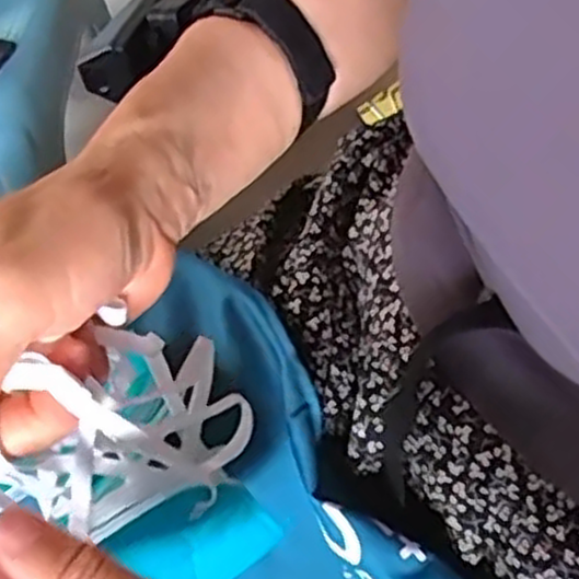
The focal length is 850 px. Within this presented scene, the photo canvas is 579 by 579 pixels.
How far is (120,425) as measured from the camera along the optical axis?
277 millimetres

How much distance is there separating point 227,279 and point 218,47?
0.152m

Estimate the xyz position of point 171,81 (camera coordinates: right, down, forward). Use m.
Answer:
(-0.044, -0.077, 0.313)

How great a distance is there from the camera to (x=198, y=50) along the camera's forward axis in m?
0.329

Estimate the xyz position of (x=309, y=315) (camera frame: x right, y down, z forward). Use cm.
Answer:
(1.0, 1.4, 44.9)

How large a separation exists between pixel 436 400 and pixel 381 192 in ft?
0.442

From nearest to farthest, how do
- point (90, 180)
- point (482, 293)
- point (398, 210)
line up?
point (90, 180) → point (482, 293) → point (398, 210)

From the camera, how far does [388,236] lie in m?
0.434

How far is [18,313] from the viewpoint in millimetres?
246

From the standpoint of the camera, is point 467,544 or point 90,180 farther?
point 467,544

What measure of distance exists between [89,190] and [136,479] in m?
0.112

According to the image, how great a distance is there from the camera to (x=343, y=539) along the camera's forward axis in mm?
398

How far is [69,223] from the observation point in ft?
0.848

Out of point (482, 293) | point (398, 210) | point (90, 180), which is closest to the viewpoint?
point (90, 180)

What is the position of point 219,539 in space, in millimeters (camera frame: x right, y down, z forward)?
(-30, 105, 361)

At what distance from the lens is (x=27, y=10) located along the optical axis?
0.866 metres

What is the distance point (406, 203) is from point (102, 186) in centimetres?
20.0

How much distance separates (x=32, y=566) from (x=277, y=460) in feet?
0.670

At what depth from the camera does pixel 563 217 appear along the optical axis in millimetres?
251

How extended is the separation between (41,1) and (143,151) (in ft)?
2.216

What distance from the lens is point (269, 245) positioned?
49.8 centimetres

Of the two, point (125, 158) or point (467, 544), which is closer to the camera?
point (125, 158)

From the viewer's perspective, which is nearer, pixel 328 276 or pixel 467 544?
pixel 467 544
